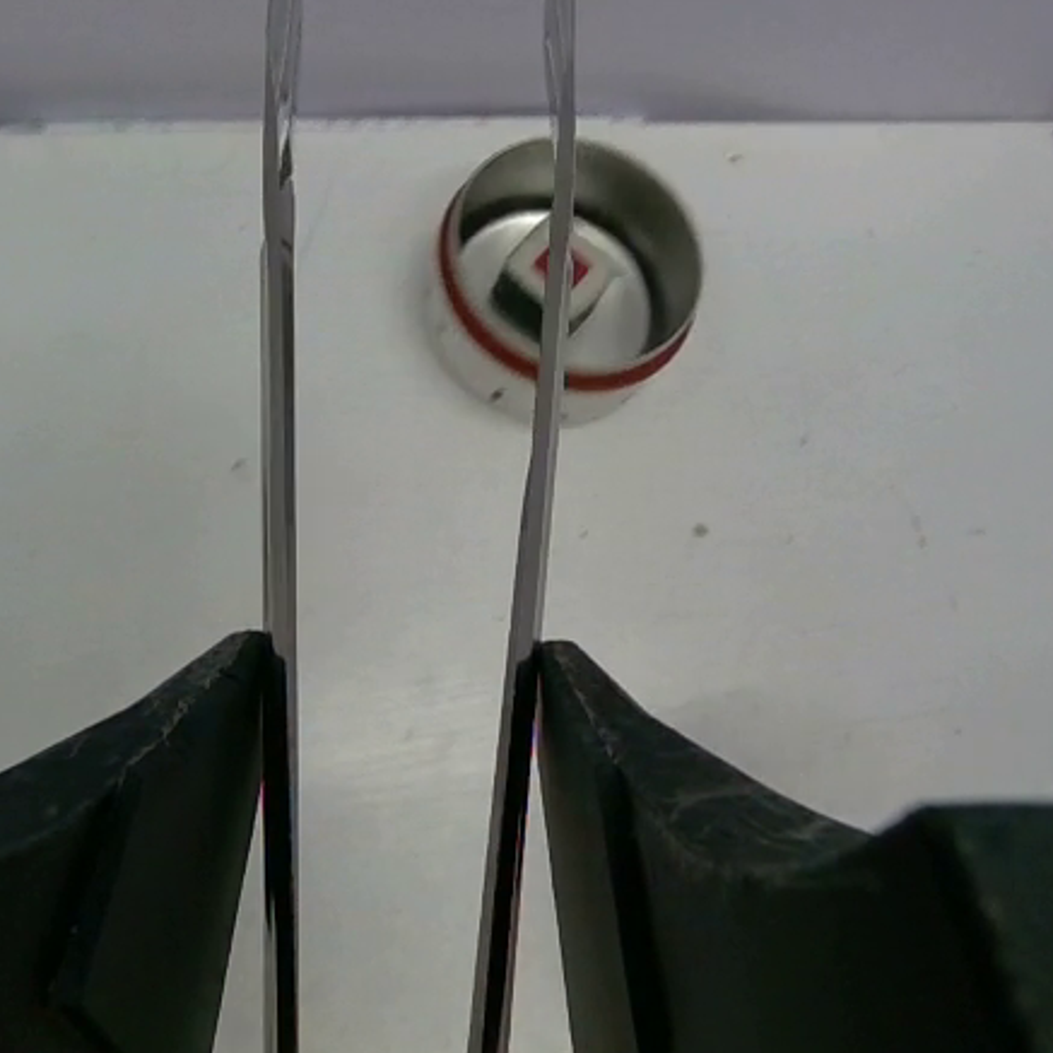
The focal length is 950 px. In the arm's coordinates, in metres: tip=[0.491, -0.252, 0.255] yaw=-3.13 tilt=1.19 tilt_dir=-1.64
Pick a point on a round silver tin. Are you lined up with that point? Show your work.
Round silver tin: pixel (637, 273)
Spot straight below the gripper: (304, 767)
Error right in the picture ≈ 0.141 m
Error up in the picture ≈ 0.223 m
Picture right, in the arm's axes = (cos(yaw), sin(yaw)) = (cos(-3.13), sin(-3.13)) = (-1.000, -0.012)
Picture up, in the arm's axes = (-sin(yaw), cos(yaw)) = (0.012, -1.000)
Move = error right · picture right + error up · picture up = 0.141 · (-1.000, -0.012) + 0.223 · (0.012, -1.000) = (-0.138, -0.225) m
Target = tip + move = (0.491, -0.252) + (-0.138, -0.225) = (0.353, -0.477) m
Distance to move = √((-0.138)² + (-0.225)²) = 0.264 m
Lined up (within 0.02 m)? 0.264 ≥ 0.02, so no
